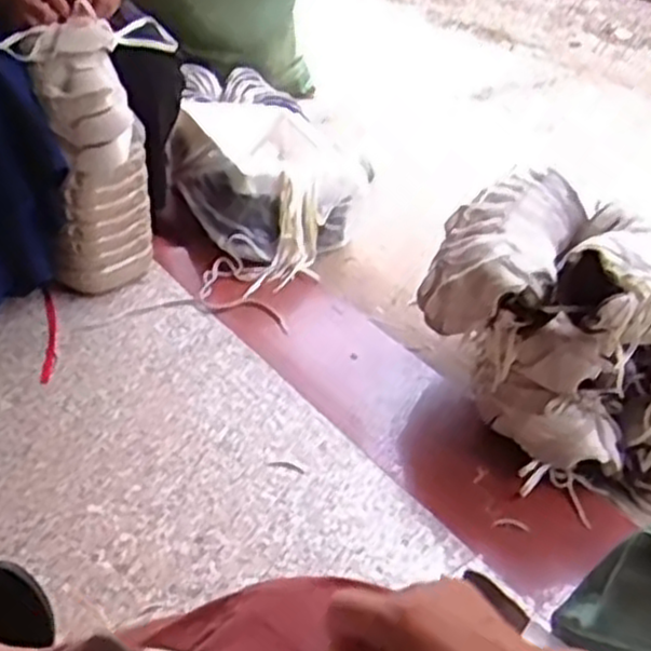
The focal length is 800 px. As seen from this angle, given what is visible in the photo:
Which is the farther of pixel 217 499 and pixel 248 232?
pixel 248 232

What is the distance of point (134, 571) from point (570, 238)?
0.780 meters

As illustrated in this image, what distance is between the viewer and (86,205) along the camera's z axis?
1330mm

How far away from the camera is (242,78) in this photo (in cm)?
210.0

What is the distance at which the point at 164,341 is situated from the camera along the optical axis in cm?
132.7

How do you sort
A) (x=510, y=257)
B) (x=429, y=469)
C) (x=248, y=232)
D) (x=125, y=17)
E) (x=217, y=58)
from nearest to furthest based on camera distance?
1. (x=510, y=257)
2. (x=429, y=469)
3. (x=125, y=17)
4. (x=248, y=232)
5. (x=217, y=58)

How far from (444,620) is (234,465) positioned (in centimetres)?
75.2

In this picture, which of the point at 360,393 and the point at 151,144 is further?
the point at 151,144

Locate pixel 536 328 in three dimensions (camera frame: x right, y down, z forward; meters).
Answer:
(0.285, 0.005, 1.066)

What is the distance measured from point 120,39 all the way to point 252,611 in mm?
1078

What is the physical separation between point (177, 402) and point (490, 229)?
53.3cm

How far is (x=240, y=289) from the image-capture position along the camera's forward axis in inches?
57.14

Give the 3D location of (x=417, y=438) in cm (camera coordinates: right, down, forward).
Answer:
(14.3, 17.6, 122.6)

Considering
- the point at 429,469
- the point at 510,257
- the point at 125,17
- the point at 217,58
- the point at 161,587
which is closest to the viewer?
the point at 161,587

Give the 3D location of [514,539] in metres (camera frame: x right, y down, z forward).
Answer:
(0.255, 0.289, 1.059)

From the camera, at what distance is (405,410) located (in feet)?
4.037

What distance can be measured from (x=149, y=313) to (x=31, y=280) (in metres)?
0.199

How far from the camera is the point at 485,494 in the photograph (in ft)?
3.586

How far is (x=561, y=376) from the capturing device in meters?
1.078

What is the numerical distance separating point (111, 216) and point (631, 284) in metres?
0.854

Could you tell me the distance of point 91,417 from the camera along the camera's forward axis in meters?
1.173

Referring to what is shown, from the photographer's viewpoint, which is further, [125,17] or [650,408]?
[125,17]

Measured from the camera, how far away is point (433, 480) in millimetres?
1156
